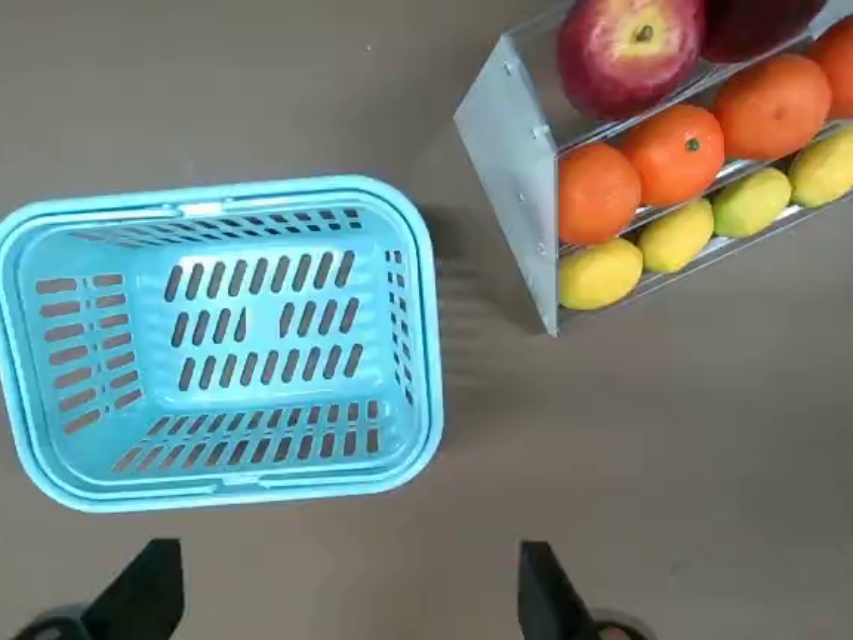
Aligning with the apple near [627, 52]. Lateral correction? Vertical correction?
A) left: 13.7 cm, up: 19.8 cm
B) right: 13.7 cm, up: 19.8 cm
C) right: 13.7 cm, down: 19.8 cm
D) left: 13.7 cm, down: 19.8 cm
B
Question for the scene: gripper goes 8 cm ahead in its facing direction — is the apple near [627, 52] still beyond it?
A) Yes
B) No
A
